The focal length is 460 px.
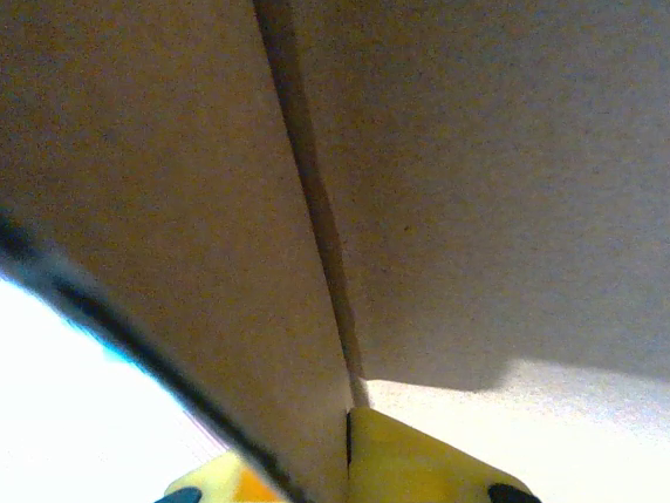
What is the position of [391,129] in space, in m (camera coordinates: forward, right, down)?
(0.061, 0.008, -0.016)

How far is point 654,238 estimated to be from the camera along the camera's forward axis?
0.06 metres

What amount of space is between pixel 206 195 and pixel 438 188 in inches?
1.39

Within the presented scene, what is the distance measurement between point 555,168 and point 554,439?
7.7 centimetres

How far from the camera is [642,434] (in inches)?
3.87

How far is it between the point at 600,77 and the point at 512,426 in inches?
3.31

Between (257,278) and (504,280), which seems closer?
(257,278)

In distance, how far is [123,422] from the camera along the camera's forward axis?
2.563 feet

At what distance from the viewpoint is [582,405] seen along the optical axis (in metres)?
0.10

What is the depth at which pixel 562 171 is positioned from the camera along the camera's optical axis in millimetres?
60

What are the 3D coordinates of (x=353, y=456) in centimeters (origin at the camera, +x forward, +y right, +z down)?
(7.1, 0.3, 3.2)

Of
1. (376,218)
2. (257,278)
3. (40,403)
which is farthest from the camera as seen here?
(40,403)

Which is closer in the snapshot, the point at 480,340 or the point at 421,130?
the point at 421,130

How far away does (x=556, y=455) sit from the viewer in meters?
0.11

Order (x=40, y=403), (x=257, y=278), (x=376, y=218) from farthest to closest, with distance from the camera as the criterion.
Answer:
(x=40, y=403), (x=376, y=218), (x=257, y=278)

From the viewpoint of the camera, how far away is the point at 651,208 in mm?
61

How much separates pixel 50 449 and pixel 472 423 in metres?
0.88

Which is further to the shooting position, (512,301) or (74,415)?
(74,415)

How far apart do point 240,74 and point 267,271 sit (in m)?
0.02

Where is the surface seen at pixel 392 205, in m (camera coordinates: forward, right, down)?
(0.070, 0.009, -0.007)

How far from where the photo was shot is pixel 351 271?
0.268 ft

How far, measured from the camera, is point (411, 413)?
0.382 feet
